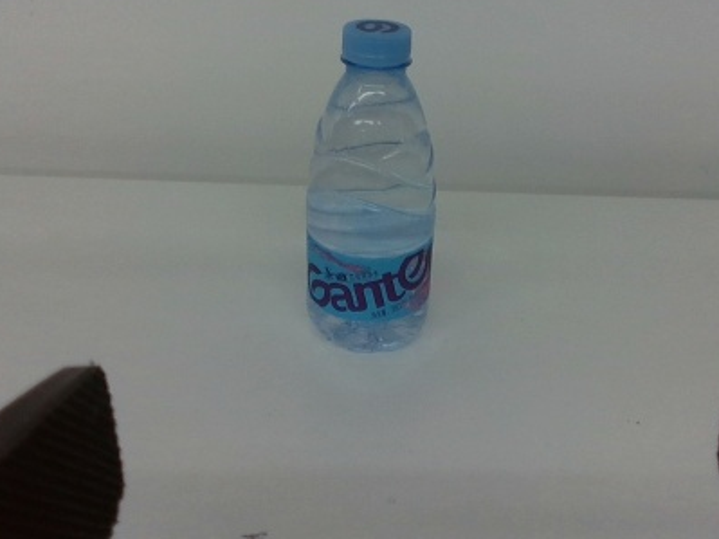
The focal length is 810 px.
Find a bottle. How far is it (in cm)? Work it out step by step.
Position in the image: (373, 181)
Edges: (309, 185), (433, 185)
Span in the image = 433 − 309 = 124 px
Real span ≈ 6.2 cm
Distance = focal length × real span ÷ span in the image = 810 × 6.2 ÷ 124 = 40.5 cm
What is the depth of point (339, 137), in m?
0.388
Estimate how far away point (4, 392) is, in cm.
39.3
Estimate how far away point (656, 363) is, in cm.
45.0
